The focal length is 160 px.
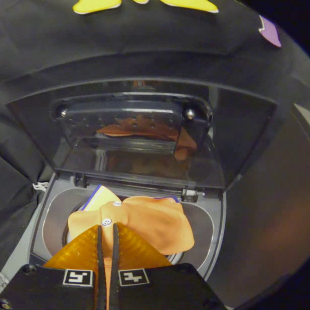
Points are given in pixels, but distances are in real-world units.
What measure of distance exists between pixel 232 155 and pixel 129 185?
0.641 ft

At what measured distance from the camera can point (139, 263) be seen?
3.03 inches

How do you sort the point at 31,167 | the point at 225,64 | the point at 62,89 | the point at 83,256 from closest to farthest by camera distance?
the point at 83,256 < the point at 62,89 < the point at 225,64 < the point at 31,167

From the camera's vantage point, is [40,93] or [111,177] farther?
[111,177]

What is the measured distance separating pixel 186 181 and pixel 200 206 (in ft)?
0.208

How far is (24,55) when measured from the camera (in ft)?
0.929

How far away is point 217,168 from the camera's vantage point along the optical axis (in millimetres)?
235

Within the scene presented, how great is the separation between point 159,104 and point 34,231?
36.0 centimetres

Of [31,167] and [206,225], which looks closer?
[206,225]

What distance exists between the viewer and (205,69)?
1.345 ft

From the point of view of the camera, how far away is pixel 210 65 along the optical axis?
0.395 metres

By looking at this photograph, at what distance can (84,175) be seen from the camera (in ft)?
0.990

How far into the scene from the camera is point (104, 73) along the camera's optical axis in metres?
0.411

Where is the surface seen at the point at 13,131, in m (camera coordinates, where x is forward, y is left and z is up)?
(0.594, 0.716, 0.159)

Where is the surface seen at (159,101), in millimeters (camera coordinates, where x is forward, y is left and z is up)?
(160, -8, 63)

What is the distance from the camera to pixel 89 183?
0.310 meters

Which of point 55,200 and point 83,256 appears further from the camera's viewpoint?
point 55,200

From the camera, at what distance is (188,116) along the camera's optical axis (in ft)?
0.560

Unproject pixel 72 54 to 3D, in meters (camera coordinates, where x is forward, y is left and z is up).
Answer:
(0.334, 0.209, 0.342)

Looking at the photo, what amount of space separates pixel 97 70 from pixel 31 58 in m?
0.231

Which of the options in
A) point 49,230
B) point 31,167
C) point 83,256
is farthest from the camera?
point 31,167

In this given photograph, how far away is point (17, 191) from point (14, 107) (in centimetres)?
101.8

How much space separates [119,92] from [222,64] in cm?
42.7
